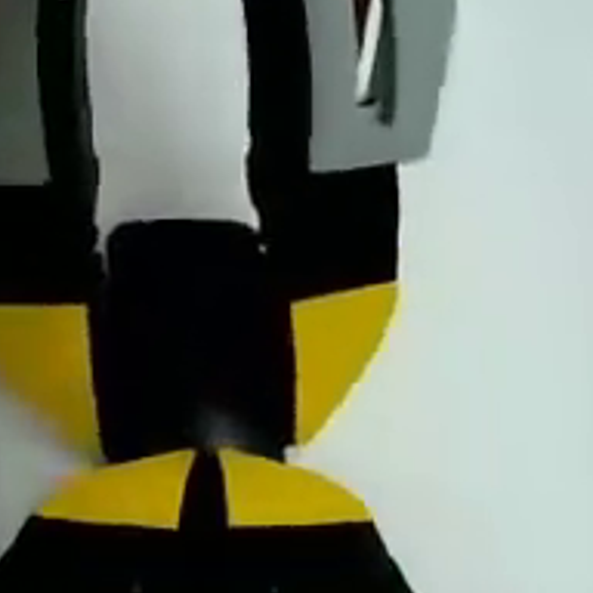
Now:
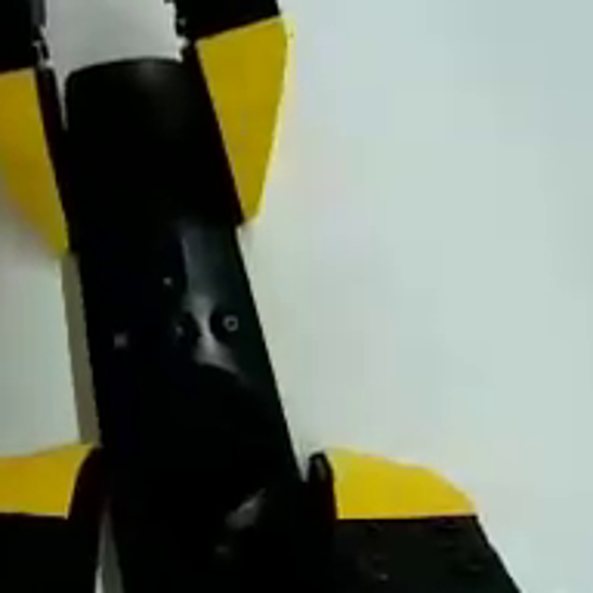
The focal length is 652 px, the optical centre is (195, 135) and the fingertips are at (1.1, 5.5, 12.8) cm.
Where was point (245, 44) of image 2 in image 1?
[349, 305]
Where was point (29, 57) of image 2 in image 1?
[81, 279]
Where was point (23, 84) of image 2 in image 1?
[71, 316]
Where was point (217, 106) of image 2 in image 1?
[299, 351]
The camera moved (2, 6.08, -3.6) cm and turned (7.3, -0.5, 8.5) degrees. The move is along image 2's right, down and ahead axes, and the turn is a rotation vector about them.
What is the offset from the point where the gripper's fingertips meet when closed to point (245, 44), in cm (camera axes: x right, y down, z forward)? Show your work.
Same point in image 1: (349, 305)
Lens distortion: small
Without the rotation = (349, 305) rotated by (-7.3, 0.5, -8.5) degrees = (392, 371)
Disparity in y = 371 - 44 = 327 px
Pixels from centre = 371 - 135 = 236 px
Depth = (focal length · move down - pixels from centre · move ahead) / disparity = (652 · 6.08 - 236 · (-3.6)) / 327 = (3964.16 - (-849.6)) / 327 = 4813.76 / 327 = 14.7 cm
Right of the camera = (x - centre x) · depth / focal length = (245 - 195) · 14.7 / 652 = 1.1 cm
Down from the camera = (y - centre y) · depth / focal length = (44 - 135) · 14.7 / 652 = -2.1 cm
Offset = (right, down, depth) - fingertips = (1.1, -2.1, 14.7) - (1.1, 5.5, 12.8) = (0.0, -7.6, 1.9) cm
Is that point where the fingertips would close? no
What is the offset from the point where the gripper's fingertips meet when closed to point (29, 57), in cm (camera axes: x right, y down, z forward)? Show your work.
Same point in image 1: (81, 279)
Lens distortion: small
Without the rotation = (81, 279) rotated by (-7.3, 0.5, -8.5) degrees = (112, 384)
Disparity in y = 384 - 57 = 327 px
Pixels from centre = 384 - 135 = 249 px
Depth = (focal length · move down - pixels from centre · move ahead) / disparity = (652 · 6.08 - 249 · (-3.6)) / 327 = (3964.16 - (-896.4)) / 327 = 4860.56 / 327 = 14.9 cm
Right of the camera = (x - centre x) · depth / focal length = (29 - 195) · 14.9 / 652 = -3.8 cm
Down from the camera = (y - centre y) · depth / focal length = (57 - 135) · 14.9 / 652 = -1.8 cm
Offset = (right, down, depth) - fingertips = (-3.8, -1.8, 14.9) - (1.1, 5.5, 12.8) = (-4.9, -7.3, 2.1) cm
Is that point where the fingertips would close? no
